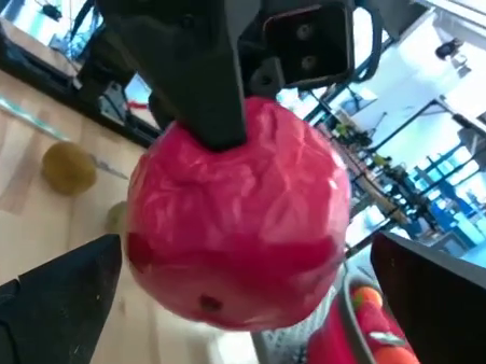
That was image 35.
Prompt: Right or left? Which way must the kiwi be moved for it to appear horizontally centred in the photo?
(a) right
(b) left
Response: a

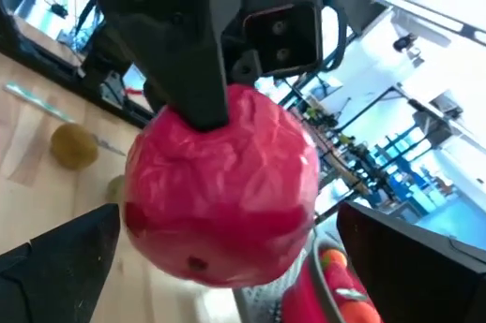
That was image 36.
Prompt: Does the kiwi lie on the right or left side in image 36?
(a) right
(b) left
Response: b

